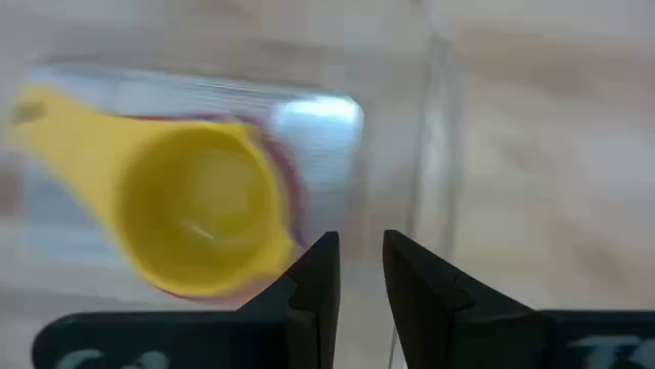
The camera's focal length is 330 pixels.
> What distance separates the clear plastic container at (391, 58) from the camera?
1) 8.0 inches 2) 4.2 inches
1)
